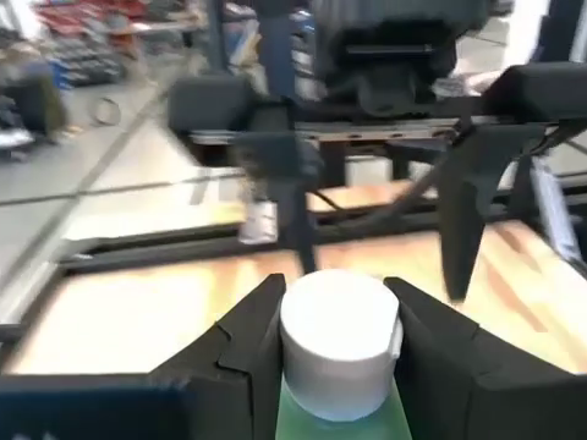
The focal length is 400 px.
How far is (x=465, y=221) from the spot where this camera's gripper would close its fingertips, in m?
0.092

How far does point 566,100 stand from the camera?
16.1 centimetres

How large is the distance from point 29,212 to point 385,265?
2.839m

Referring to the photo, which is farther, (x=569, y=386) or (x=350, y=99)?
(x=350, y=99)

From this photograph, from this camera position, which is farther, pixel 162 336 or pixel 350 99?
pixel 162 336

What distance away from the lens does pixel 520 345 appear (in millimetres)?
426

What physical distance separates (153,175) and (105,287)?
8.440ft

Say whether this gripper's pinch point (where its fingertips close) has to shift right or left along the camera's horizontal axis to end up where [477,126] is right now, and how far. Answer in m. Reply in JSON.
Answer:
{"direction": "right", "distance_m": 0.067}

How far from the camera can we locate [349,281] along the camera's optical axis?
0.094 metres

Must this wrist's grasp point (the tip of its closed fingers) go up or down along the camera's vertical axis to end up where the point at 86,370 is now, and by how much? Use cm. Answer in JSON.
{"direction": "down", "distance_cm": 15.4}

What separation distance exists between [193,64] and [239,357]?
6.238m

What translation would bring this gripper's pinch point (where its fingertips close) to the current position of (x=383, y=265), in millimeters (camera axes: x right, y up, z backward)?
(117, -45, -455)

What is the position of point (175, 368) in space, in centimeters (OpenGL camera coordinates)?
(-1.8, -2.2, -6.0)

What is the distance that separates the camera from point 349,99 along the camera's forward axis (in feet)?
0.601

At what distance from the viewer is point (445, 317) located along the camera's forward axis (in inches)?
3.10

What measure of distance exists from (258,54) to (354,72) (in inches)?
13.70

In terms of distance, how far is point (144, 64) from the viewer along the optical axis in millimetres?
5805

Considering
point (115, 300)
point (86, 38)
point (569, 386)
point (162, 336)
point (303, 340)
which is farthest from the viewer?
point (86, 38)

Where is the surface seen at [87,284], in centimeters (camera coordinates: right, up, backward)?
(-30.8, -9.6, -59.2)

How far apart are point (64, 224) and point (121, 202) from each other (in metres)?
0.370

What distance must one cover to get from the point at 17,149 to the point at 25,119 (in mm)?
325

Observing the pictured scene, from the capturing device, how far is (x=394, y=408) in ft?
0.305

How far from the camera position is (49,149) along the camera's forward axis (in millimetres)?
3658

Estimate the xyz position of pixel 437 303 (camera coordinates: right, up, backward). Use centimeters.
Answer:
(3.2, -1.8, -8.6)

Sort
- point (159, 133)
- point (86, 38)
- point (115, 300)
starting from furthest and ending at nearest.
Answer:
point (86, 38)
point (159, 133)
point (115, 300)

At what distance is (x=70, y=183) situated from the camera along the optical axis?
2993 mm

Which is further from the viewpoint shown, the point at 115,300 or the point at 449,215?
the point at 115,300
